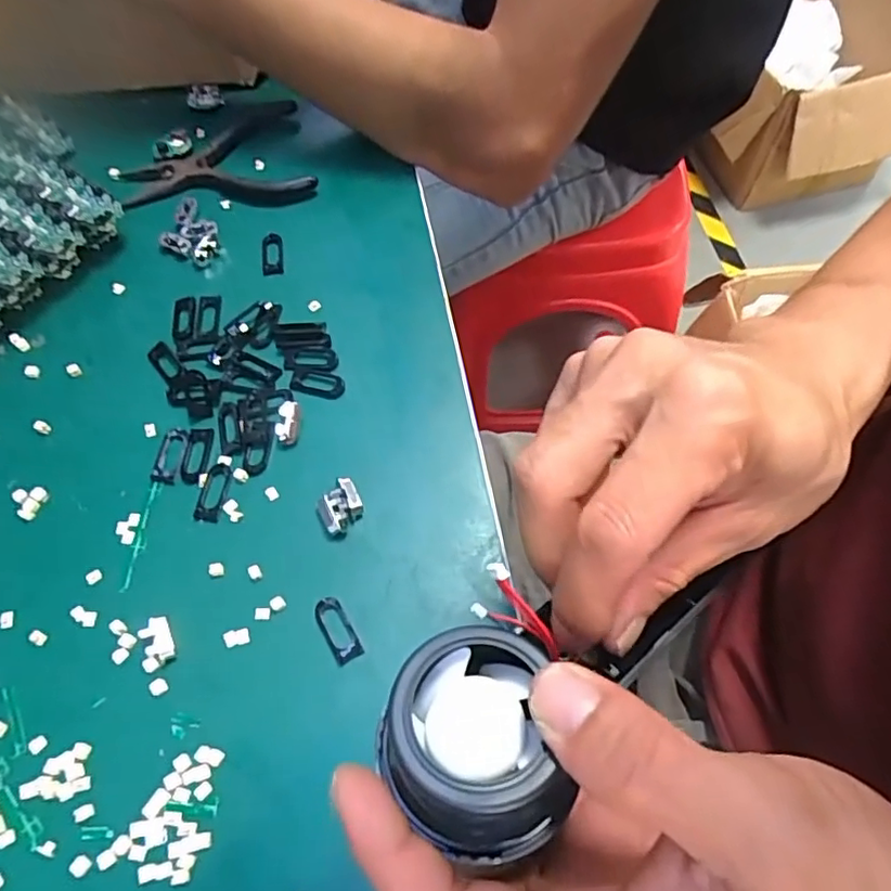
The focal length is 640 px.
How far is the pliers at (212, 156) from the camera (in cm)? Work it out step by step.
Opposite edges: (114, 176), (317, 185)
Actual size across the view: about 12.7 cm
Size in the image = sqrt((317 - 114)^2 + (185 - 176)^2) = 203 px
Distance = focal length * actual size / size in the image = 640 * 12.7 / 203 = 40.0 cm
